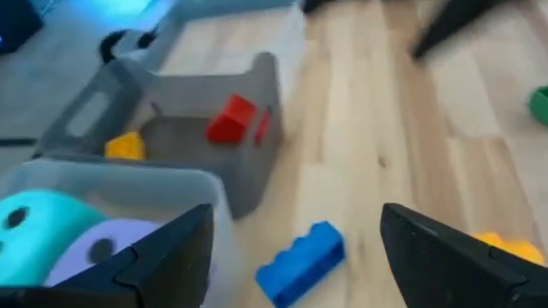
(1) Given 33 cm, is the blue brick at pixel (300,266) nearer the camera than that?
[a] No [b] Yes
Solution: b
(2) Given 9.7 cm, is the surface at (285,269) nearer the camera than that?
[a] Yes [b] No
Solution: b
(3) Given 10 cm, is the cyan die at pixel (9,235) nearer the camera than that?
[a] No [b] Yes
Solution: a
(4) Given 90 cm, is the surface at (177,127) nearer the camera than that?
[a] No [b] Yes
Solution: b
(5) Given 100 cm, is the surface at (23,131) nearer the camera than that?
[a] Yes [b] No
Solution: b
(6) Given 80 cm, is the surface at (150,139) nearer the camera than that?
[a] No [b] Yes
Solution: b
